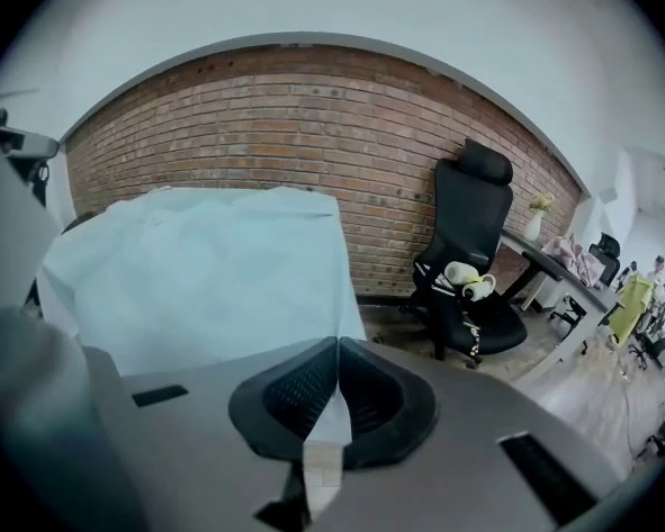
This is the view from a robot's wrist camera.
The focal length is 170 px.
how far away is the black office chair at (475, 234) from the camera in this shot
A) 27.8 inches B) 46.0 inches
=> A
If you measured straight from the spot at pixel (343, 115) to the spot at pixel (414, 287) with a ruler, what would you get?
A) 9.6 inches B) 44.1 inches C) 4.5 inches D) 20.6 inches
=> B
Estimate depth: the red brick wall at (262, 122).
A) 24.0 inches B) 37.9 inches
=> A
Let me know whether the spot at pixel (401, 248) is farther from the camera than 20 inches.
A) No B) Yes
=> B
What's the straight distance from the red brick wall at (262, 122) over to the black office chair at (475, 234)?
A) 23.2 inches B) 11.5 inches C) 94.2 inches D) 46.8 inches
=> D
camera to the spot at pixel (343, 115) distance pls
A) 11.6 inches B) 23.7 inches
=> B
